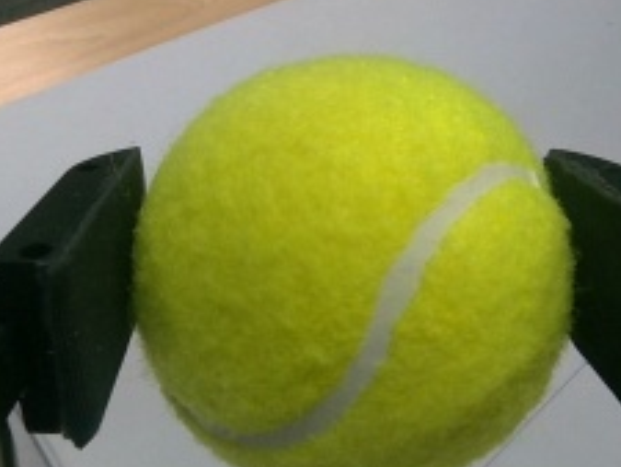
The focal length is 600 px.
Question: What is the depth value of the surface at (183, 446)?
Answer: About 223 mm.

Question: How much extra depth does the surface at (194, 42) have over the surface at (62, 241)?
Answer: About 311 mm.

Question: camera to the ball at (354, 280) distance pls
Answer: About 75 mm.

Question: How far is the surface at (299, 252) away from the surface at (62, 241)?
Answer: About 31 mm.

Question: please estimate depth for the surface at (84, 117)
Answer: About 334 mm.

